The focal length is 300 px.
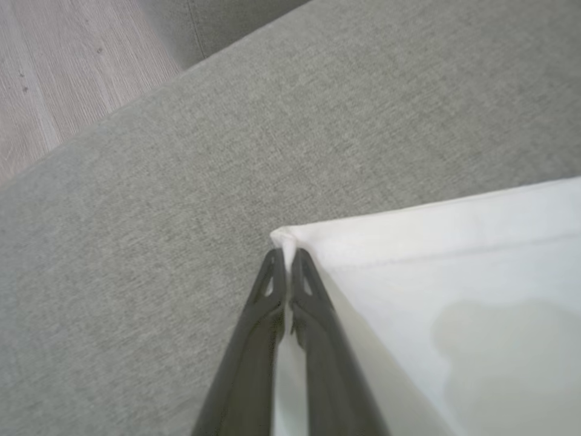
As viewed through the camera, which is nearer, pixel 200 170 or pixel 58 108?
pixel 200 170

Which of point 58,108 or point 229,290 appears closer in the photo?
point 229,290

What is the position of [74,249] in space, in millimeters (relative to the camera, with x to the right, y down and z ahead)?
(-83, 12, 110)

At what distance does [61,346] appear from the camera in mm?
101

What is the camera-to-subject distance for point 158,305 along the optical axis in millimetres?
99

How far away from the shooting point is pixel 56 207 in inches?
4.66

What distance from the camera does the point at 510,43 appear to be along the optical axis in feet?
0.344

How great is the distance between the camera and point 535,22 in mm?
105

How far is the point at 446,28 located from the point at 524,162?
0.057m

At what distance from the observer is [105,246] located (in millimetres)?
108

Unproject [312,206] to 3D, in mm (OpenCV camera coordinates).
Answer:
(7, -4, 101)

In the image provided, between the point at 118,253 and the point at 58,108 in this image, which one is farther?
the point at 58,108

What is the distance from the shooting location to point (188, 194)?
0.357 ft

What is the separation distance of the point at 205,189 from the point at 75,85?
595 millimetres

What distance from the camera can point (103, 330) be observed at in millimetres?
100

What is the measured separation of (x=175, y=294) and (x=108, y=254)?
0.031 meters

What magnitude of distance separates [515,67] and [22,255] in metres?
0.199

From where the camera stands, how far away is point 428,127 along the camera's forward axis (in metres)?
0.101

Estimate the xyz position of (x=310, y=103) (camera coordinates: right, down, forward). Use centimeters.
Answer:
(0.7, -4.2, 11.1)

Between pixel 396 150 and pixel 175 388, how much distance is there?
0.356 ft

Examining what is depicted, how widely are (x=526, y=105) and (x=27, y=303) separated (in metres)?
0.194
